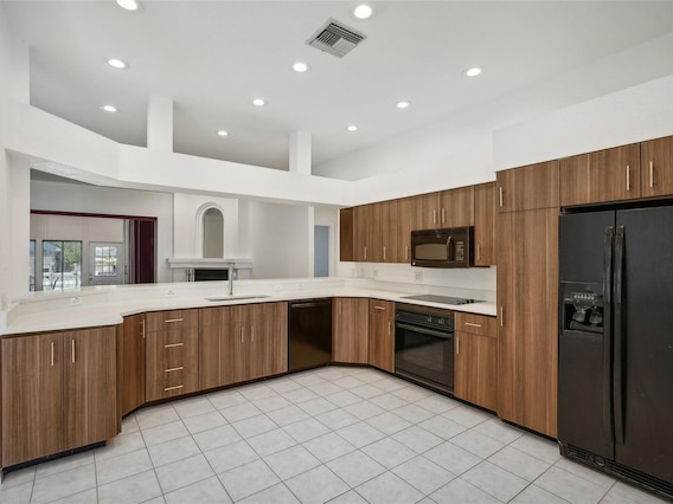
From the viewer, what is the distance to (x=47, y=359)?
230 cm

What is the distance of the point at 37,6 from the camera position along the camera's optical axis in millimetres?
2293

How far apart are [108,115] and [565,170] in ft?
15.4

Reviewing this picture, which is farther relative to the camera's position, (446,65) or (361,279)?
(361,279)

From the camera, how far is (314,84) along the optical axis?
3.31 m

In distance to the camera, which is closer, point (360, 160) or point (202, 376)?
point (202, 376)

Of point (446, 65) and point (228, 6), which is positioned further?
point (446, 65)

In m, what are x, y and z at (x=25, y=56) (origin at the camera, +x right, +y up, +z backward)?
(-2.31, 1.46, -2.66)

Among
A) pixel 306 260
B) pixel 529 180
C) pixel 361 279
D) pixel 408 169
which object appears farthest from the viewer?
pixel 306 260

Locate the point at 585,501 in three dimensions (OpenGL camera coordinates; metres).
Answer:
(1.41, -1.41, -1.99)

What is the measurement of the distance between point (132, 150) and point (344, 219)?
109 inches

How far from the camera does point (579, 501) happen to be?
1992mm

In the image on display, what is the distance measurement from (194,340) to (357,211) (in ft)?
8.73

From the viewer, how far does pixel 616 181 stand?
7.33 feet

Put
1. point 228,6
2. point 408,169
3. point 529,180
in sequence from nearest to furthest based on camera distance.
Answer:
point 228,6, point 529,180, point 408,169

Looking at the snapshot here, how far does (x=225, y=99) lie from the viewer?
3660 mm

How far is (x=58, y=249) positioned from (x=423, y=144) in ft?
23.1

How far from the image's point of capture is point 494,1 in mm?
2197

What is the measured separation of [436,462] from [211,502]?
4.66ft

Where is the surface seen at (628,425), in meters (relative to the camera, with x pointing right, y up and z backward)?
(1.78, -1.06, -2.14)

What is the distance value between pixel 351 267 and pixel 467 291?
6.73 ft

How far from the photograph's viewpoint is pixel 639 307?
210 cm

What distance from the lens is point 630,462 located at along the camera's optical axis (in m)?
2.12
